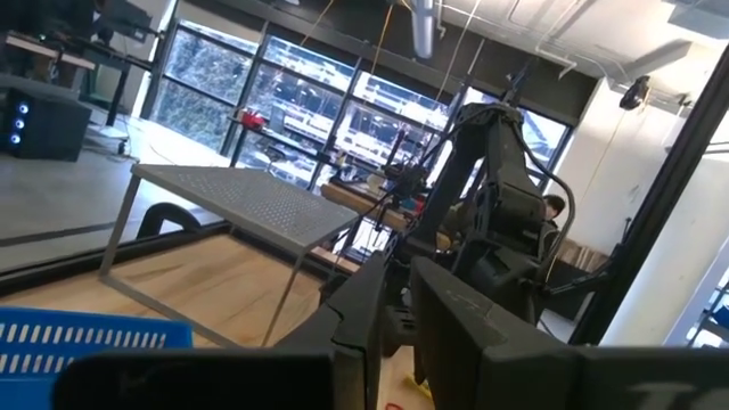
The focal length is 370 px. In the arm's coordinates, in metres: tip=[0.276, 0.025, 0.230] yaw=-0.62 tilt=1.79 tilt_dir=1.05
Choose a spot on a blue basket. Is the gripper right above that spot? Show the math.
Blue basket: pixel (49, 337)
Spot straight below the gripper: below the image
Error right in the image ≈ -0.203 m
Error up in the image ≈ 0.172 m
Image right, in the arm's axes = (cos(yaw), sin(yaw)) = (cos(-0.62), sin(-0.62)) = (0.814, -0.581)
Image up, in the arm's axes = (-sin(yaw), cos(yaw)) = (0.581, 0.814)
Move = error right · image right + error up · image up = -0.203 · (0.814, -0.581) + 0.172 · (0.581, 0.814) = (-0.065, 0.258) m
Target = tip + move = (0.276, 0.025) + (-0.065, 0.258) = (0.211, 0.283) m
Length of the move = √((-0.065)² + 0.258²) = 0.266 m
Lined up (within 0.02 m)? 0.266 ≥ 0.02, so no
